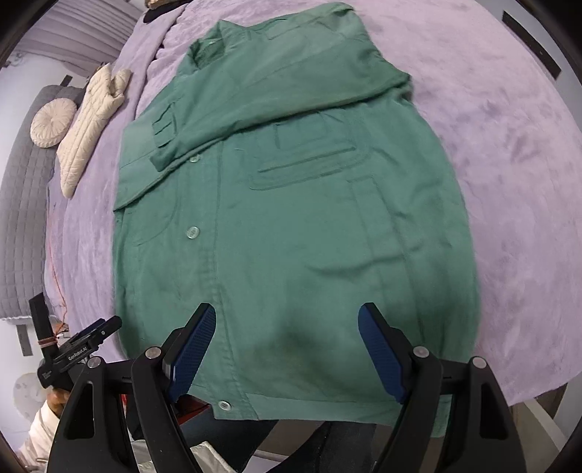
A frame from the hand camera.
farther from viewpoint the spot at pixel 468,249 vs the spot at pixel 356,156: spot at pixel 356,156
camera depth of the spot at pixel 216,200 (meters): 0.24
deeper of the spot at pixel 418,342 and the spot at pixel 151,336: spot at pixel 151,336
the spot at pixel 378,339 compared to the spot at pixel 214,125, nearer: spot at pixel 378,339
range the spot at pixel 378,339 to the spot at pixel 356,156 (meters): 0.16
